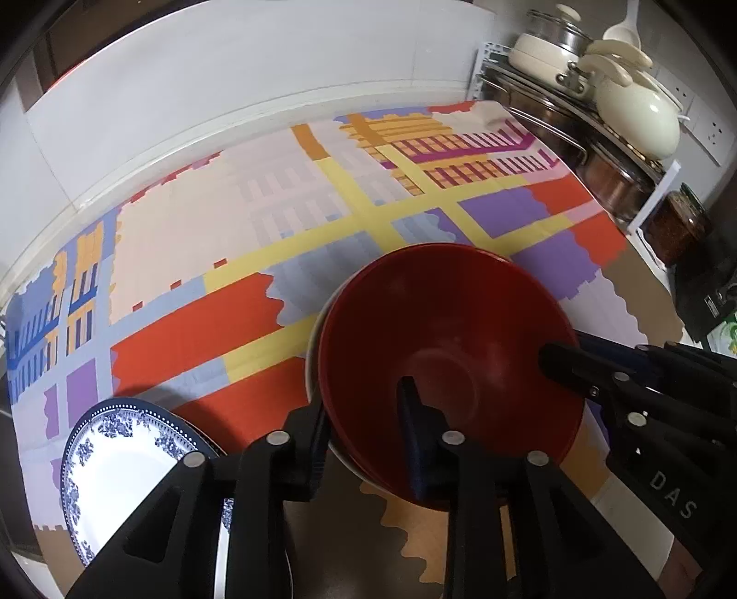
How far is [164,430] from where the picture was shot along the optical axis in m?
0.134

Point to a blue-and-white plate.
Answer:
[124,465]

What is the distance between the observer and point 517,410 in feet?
0.417

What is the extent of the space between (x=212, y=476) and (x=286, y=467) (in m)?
0.023

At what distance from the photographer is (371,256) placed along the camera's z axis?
0.756 feet

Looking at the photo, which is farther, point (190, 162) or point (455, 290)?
point (190, 162)

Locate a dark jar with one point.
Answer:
[682, 225]

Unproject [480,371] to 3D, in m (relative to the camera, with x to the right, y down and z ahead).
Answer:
(0.065, 0.033, 0.150)

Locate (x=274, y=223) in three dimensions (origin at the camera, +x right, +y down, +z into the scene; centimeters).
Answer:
(-8.5, -8.4, 24.6)

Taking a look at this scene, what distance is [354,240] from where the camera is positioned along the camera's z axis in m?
0.238

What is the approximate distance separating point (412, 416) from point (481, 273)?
0.083 meters

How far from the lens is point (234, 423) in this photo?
163 millimetres

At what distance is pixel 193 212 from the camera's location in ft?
0.831

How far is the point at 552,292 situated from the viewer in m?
0.222

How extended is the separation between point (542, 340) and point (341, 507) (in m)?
0.148

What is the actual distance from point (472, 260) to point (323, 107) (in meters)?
0.344

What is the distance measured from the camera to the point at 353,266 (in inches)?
8.85

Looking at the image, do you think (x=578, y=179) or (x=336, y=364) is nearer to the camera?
(x=336, y=364)

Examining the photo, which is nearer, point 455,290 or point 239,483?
point 239,483
